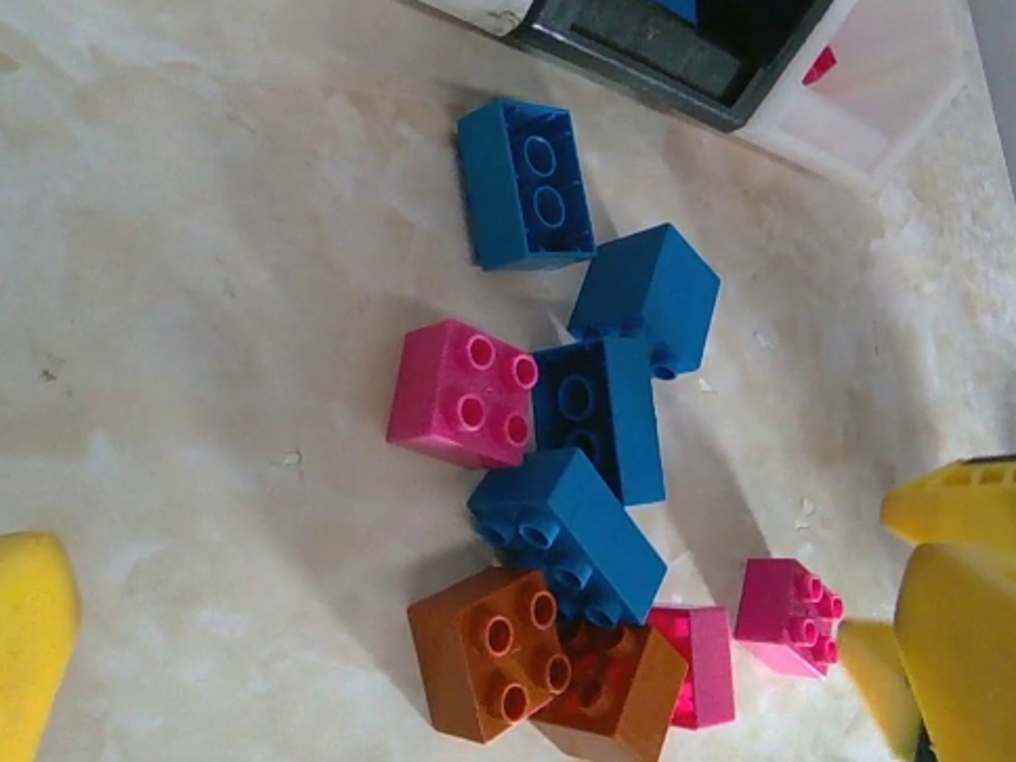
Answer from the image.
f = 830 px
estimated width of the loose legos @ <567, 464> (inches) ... 1.1
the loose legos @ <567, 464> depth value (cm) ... 21.5
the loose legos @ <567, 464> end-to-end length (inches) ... 2.0
